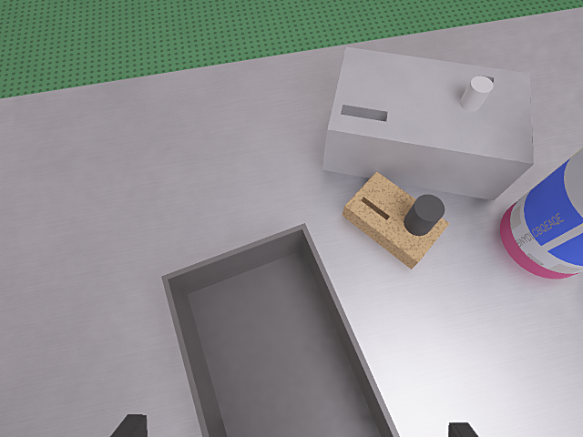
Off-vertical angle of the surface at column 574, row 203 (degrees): 0°
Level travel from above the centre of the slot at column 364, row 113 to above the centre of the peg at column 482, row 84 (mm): 75 mm
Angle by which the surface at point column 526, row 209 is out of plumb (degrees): 0°
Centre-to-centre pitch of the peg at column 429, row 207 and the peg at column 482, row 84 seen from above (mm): 84 mm
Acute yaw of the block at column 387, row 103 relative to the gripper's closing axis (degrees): 11°
